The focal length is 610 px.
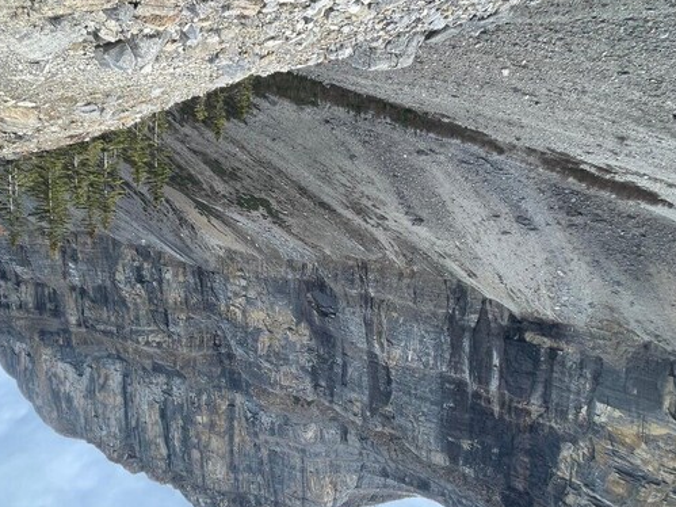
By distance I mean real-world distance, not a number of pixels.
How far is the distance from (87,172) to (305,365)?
17353 millimetres

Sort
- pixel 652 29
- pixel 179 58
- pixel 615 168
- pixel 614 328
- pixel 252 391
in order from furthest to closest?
pixel 252 391 → pixel 614 328 → pixel 615 168 → pixel 652 29 → pixel 179 58

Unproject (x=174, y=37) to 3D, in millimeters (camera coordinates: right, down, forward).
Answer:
(-2382, -3127, 8618)

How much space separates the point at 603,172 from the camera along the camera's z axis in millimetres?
17273

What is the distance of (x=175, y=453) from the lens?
37310mm

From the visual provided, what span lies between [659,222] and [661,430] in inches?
343

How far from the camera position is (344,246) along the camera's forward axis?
83.8 feet

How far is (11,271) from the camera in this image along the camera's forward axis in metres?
35.2

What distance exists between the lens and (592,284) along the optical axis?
21465 mm

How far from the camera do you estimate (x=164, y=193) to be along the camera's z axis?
976 inches

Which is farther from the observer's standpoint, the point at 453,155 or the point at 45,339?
the point at 45,339

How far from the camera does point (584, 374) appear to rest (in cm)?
2439

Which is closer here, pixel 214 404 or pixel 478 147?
pixel 478 147

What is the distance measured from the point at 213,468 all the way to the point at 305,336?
1208 centimetres

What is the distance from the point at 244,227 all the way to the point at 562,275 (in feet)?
41.9

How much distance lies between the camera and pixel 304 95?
18.5 metres

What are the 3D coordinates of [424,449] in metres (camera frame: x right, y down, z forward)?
(4.02, 9.30, 29.57)

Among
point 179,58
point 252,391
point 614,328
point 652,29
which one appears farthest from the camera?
point 252,391

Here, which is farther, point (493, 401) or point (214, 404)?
point (214, 404)

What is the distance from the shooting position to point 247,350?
33.3 metres

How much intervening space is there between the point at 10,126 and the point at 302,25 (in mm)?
5287

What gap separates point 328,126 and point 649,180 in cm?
892

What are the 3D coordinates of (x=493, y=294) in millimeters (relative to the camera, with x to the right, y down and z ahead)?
(5889, 1591, 24190)
